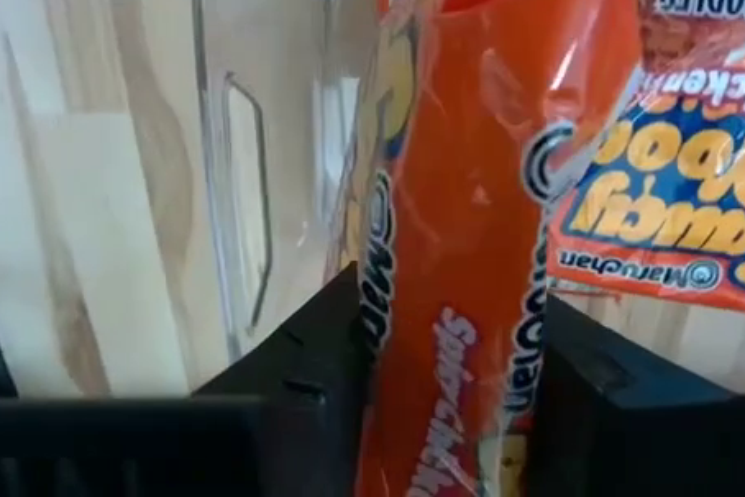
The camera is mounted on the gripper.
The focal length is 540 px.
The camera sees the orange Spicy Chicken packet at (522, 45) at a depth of 61 millimeters.
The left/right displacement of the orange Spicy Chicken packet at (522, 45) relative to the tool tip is 5 millimeters to the right.
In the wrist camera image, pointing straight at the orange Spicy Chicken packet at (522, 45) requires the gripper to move up.
